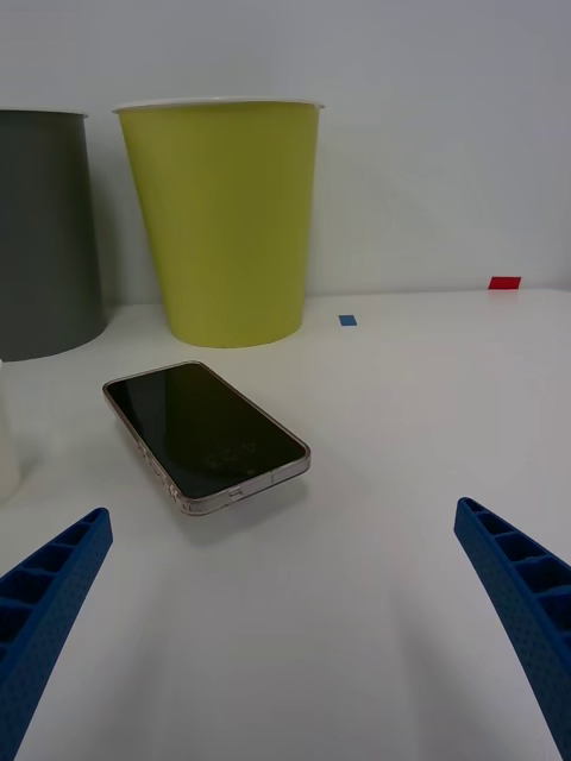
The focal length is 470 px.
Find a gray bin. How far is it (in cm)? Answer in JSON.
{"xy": [50, 287], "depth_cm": 46.8}
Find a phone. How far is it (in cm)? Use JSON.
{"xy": [205, 442], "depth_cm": 27.3}
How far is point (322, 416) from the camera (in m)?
0.372
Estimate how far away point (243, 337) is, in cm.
49.6
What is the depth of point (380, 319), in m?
0.571
